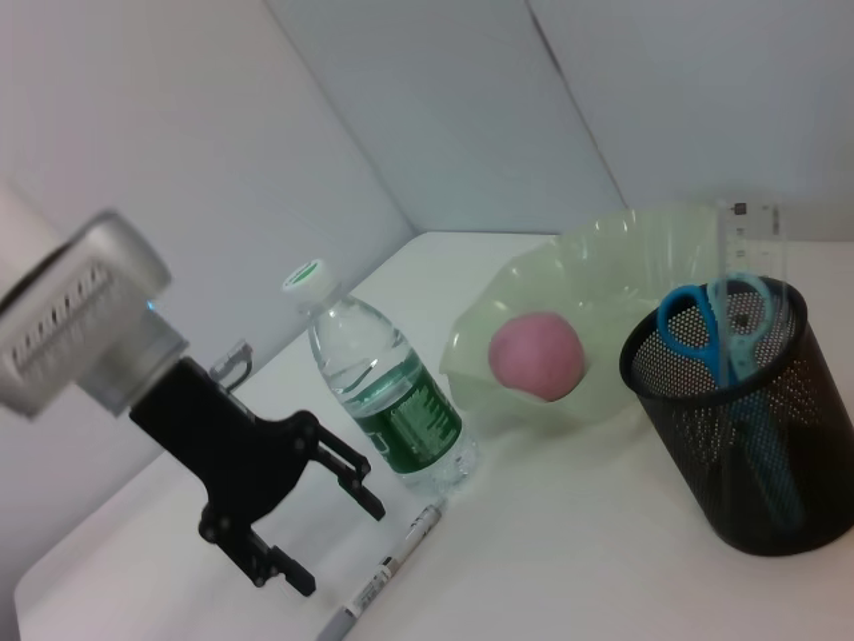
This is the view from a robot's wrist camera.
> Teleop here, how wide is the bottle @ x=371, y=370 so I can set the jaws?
Roughly 5.7 cm.
